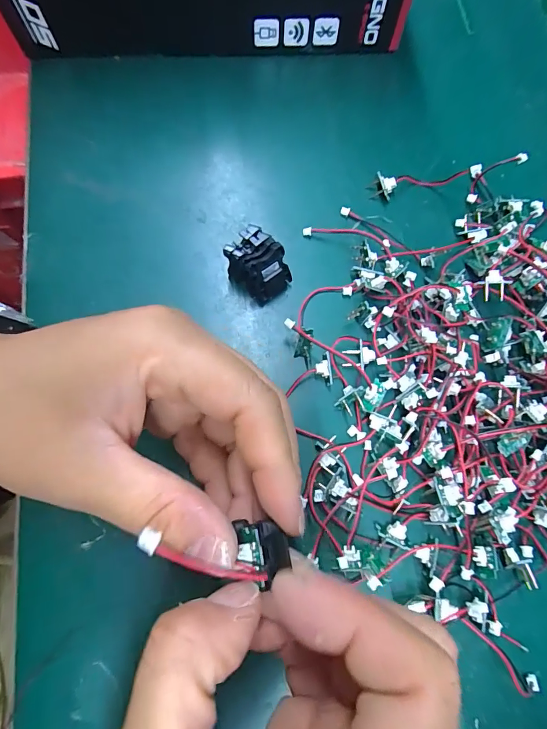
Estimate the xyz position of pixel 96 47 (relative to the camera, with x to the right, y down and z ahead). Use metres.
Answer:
(-0.110, -0.198, 0.240)

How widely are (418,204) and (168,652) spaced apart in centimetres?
23.4

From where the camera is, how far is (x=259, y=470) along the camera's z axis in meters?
0.111

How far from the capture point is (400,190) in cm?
22.5

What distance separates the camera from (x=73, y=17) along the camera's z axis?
8.89 inches

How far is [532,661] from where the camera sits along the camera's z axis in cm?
16.1

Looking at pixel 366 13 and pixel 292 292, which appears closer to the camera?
pixel 292 292

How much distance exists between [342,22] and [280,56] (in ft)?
0.139

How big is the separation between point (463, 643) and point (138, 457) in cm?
15.9

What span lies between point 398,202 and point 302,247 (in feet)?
0.210

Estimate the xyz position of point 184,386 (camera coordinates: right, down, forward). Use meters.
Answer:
(-0.026, 0.006, 0.112)

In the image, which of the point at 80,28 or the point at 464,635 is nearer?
the point at 464,635

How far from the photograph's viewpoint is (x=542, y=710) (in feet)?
0.516

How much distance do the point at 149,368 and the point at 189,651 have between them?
72mm

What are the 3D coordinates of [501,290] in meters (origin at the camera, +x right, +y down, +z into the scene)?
(0.115, -0.037, 0.195)

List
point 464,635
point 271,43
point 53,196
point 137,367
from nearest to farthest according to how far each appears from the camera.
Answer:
point 137,367 → point 464,635 → point 53,196 → point 271,43

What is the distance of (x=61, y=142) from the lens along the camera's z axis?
0.220 m

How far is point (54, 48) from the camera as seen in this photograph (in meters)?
0.241

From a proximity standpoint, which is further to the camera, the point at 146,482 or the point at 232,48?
the point at 232,48

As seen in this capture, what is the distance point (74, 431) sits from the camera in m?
0.109

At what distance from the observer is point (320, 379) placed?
0.196 metres

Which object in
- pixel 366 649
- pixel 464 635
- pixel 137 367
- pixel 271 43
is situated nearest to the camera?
pixel 366 649

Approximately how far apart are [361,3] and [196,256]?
18.1cm
